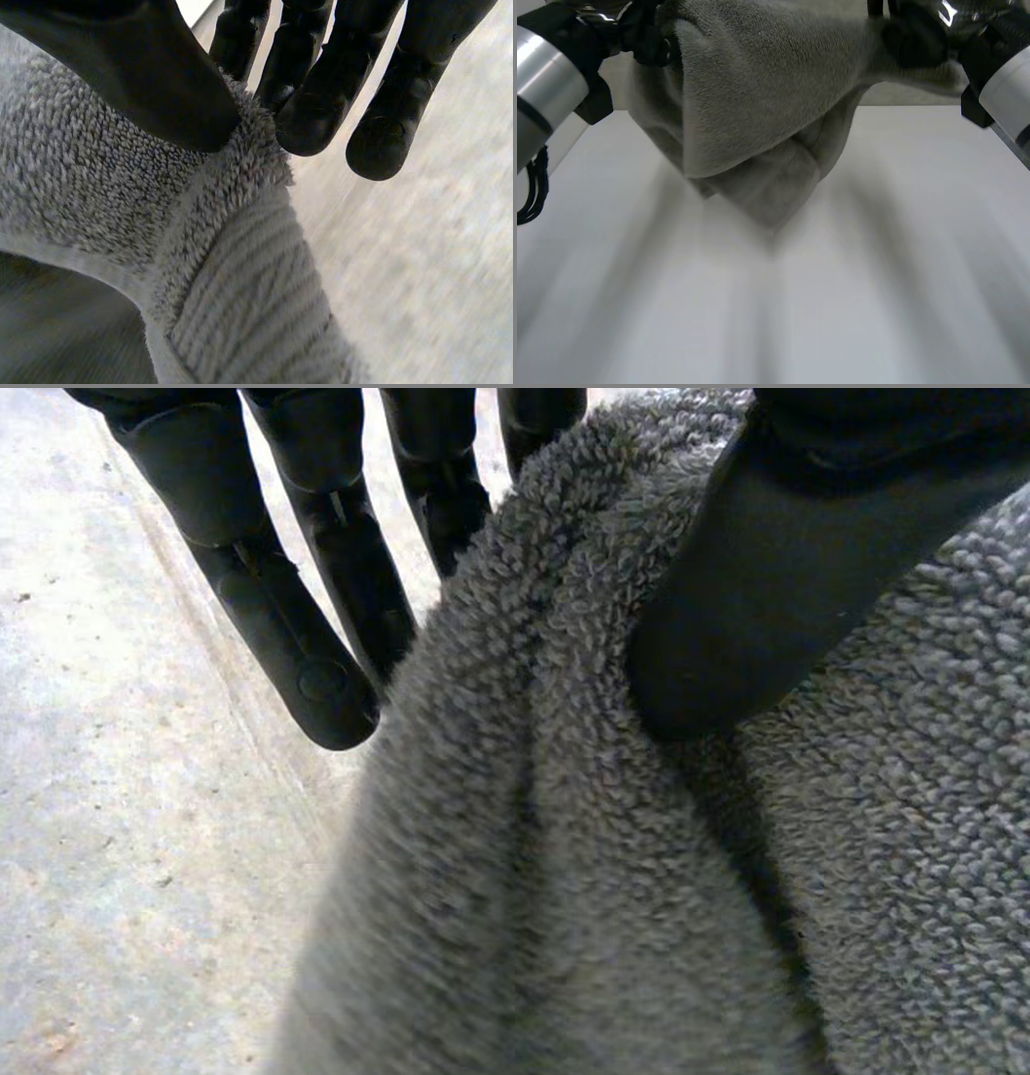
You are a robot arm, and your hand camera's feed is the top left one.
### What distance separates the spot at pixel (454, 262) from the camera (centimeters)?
59.6 cm

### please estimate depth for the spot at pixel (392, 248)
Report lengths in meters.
0.634 m

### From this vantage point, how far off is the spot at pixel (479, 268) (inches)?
22.9 in

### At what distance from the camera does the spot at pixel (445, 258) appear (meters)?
0.601 m

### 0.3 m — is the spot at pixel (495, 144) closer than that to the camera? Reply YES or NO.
NO

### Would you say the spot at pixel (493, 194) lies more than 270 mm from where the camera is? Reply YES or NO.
YES

